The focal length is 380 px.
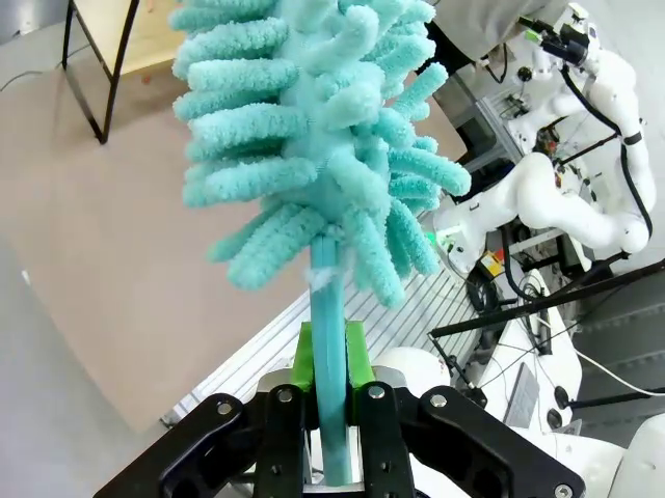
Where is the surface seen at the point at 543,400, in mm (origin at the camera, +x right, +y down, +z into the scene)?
(726, 506, 1094)

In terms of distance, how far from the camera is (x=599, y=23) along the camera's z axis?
2.18m

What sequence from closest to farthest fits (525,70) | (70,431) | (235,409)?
(235,409), (70,431), (525,70)

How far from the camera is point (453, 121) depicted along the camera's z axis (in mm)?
2043

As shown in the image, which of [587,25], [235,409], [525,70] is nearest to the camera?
[235,409]

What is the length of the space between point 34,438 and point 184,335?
1.01 m

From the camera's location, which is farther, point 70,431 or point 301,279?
point 70,431

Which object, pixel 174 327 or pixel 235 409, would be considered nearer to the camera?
pixel 235 409

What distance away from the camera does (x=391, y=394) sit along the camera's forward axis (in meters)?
0.10

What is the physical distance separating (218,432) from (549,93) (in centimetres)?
234.1

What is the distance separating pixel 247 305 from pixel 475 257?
2.655ft

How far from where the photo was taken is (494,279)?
1199 mm

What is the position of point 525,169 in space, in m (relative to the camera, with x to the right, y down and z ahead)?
(0.533, -0.236, 0.939)

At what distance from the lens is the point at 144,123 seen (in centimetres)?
56.6

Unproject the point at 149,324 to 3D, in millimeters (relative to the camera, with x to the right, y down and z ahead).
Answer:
(-262, 99, 487)

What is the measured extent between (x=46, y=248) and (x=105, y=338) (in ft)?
0.51

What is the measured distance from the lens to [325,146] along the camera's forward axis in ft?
0.31

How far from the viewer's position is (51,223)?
1.433ft

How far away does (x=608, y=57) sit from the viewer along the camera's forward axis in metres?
0.66

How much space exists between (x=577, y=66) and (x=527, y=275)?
76.8cm

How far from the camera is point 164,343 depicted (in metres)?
0.49

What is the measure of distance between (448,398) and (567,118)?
2.92 meters

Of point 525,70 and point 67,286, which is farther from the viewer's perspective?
point 525,70
